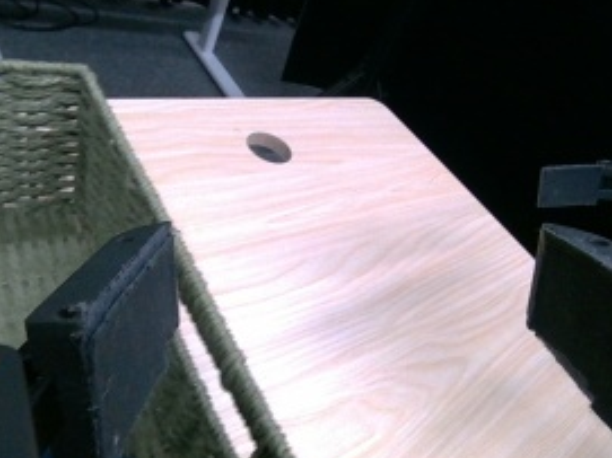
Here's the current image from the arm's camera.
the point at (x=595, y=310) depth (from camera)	8 centimeters.
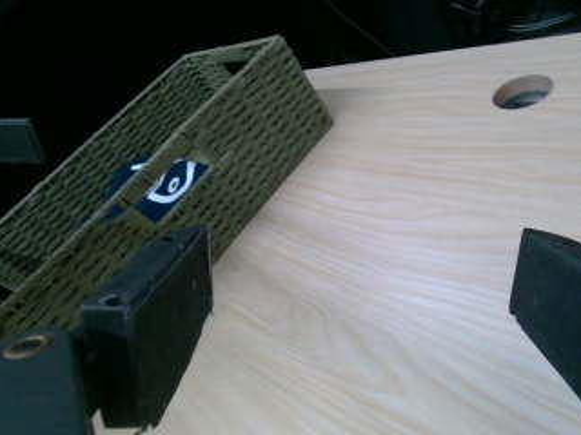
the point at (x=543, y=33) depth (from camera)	145 centimeters.
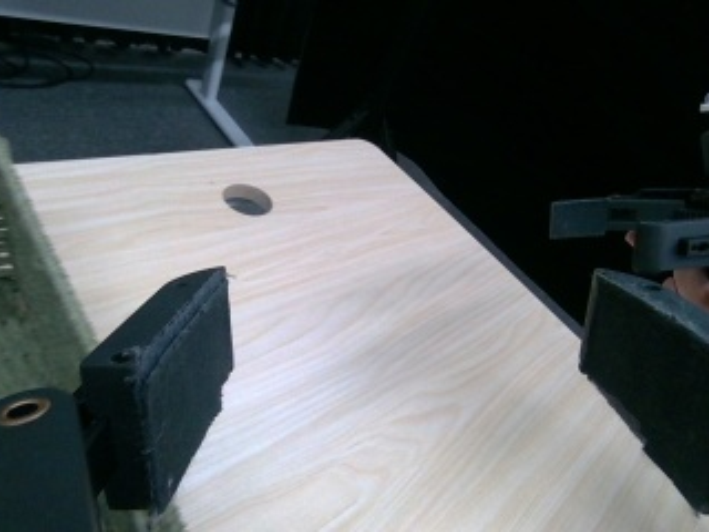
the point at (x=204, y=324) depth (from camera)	7 centimeters.
